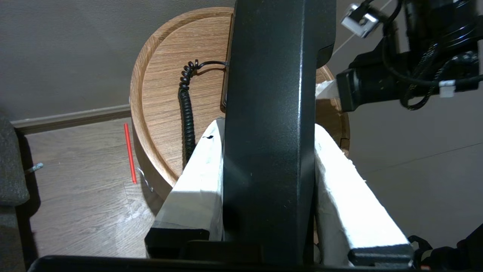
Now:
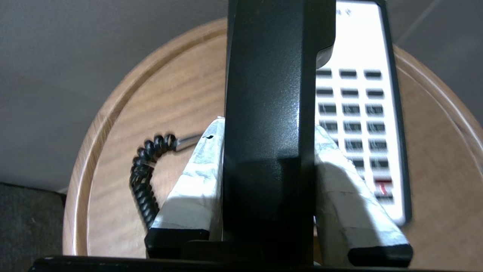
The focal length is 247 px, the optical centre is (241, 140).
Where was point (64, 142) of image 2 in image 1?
[53, 70]
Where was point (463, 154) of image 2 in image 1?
[338, 108]
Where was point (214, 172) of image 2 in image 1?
on the gripper
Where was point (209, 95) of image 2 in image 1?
[216, 46]
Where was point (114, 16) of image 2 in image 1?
out of view
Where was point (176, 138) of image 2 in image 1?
[196, 61]
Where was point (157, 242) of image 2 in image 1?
on the gripper
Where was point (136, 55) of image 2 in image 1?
[151, 14]
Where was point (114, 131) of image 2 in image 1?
[159, 48]
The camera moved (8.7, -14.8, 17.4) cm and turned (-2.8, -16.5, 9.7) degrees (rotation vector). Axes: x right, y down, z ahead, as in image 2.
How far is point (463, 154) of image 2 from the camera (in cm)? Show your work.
Match in image 1: (338, 108)
Lens distortion: small
Corrected for the turn = (338, 108) rotated by (2.8, 16.5, -9.7) degrees = (425, 63)
Disparity in y = 63 - 154 = -91 px
Pixels from centre = 63 - 140 = -77 px
Depth = (focal length × move down - pixels from centre × move ahead) / disparity = (247 × (-14.8) - (-77) × 17.4) / (-91) = (-3655.6 - (-1339.8)) / (-91) = -2315.8 / (-91) = 25.4 cm
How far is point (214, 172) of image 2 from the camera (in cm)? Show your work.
Match in image 1: it moves with the camera, so can't triangulate
Depth by eye ≈ 8.2 cm
